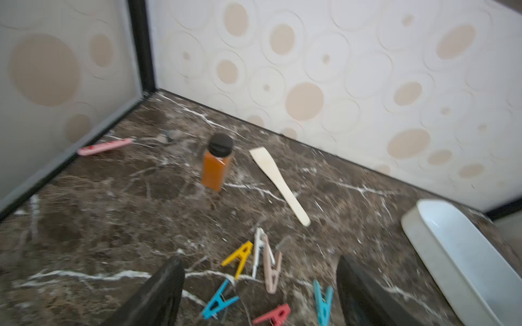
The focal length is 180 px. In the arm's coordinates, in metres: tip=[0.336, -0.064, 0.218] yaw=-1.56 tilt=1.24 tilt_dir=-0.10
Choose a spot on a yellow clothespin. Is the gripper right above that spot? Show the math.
Yellow clothespin: at (242, 254)
Where the gripper would land: (210, 314)
Error right in the picture ≈ 0.037 m
Error up in the picture ≈ 0.074 m
Picture right, in the arm's axes = (cos(yaw), sin(yaw)) = (cos(-1.56), sin(-1.56)) = (0.011, -1.000)
Picture up, in the arm's axes = (-sin(yaw), cos(yaw)) = (1.000, 0.011)
Move = error right · picture right + error up · picture up = 0.037 · (0.011, -1.000) + 0.074 · (1.000, 0.011) = (0.074, -0.036) m
Goal = tip + move = (0.336, -0.064) + (0.074, -0.036) = (0.410, -0.100) m
Distance to move = √(0.074² + (-0.036)²) = 0.082 m
Lined up (within 0.02 m)? 0.082 ≥ 0.02, so no
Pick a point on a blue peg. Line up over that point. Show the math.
Blue peg: at (323, 304)
Where the gripper would land: (210, 314)
Error right in the picture ≈ 0.170 m
Error up in the picture ≈ 0.015 m
Picture right, in the arm's axes = (cos(yaw), sin(yaw)) = (cos(-1.56), sin(-1.56)) = (0.011, -1.000)
Picture up, in the arm's axes = (-sin(yaw), cos(yaw)) = (1.000, 0.011)
Move = error right · picture right + error up · picture up = 0.170 · (0.011, -1.000) + 0.015 · (1.000, 0.011) = (0.017, -0.170) m
Goal = tip + move = (0.336, -0.064) + (0.017, -0.170) = (0.353, -0.234) m
Distance to move = √(0.017² + (-0.170)²) = 0.171 m
Lined up before moving (within 0.02 m)? 0.171 ≥ 0.02, so no
